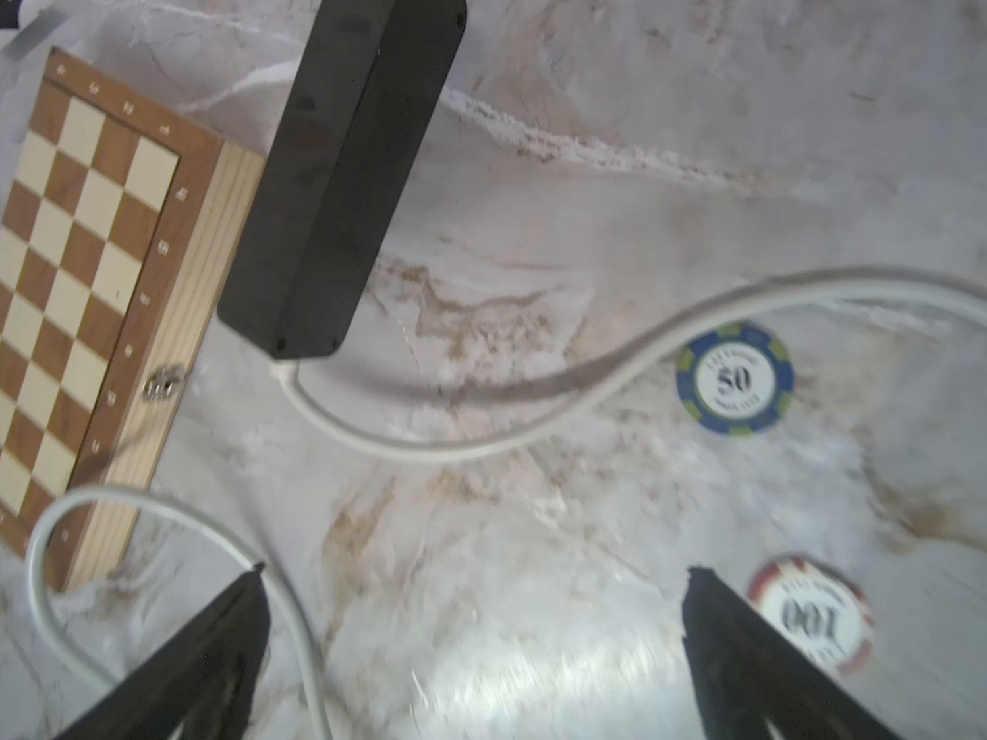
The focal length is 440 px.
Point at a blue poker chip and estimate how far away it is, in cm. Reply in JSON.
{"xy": [734, 370], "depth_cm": 17.1}
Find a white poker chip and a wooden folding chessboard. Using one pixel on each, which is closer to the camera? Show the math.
White poker chip: pixel (804, 598), depth ~ 16.6 cm
Wooden folding chessboard: pixel (132, 189), depth ~ 21.2 cm
Depths: 16.6 < 21.2
Closer to the camera: white poker chip
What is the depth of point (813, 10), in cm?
16.1
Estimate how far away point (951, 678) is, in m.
0.156
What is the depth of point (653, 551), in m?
0.181
